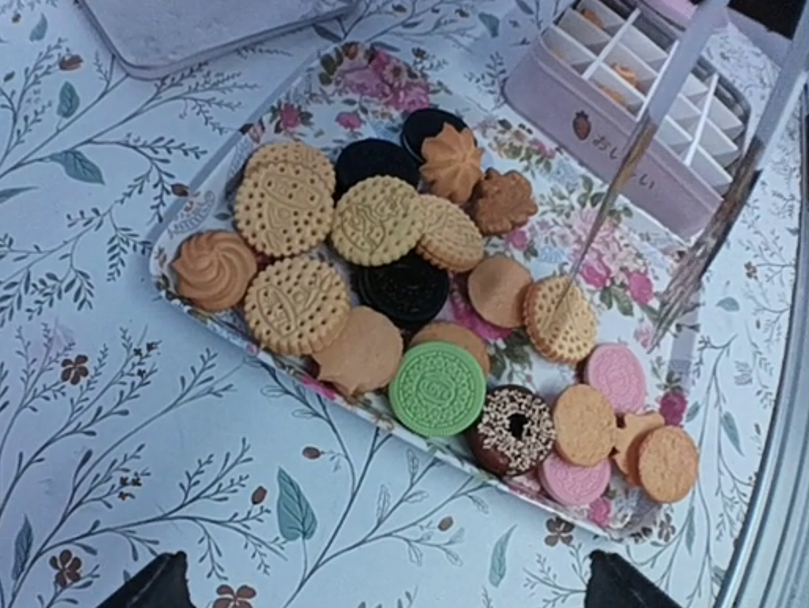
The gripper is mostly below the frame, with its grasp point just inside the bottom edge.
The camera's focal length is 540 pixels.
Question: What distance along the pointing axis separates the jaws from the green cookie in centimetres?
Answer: Approximately 14.1 centimeters.

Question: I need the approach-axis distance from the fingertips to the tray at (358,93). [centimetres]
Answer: Approximately 28.4 centimeters.

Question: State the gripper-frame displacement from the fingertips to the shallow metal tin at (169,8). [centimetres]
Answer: Left 15.2 centimeters, then up 14.6 centimeters, then forward 30.6 centimeters.

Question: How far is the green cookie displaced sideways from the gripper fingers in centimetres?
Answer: Right 2.3 centimeters.

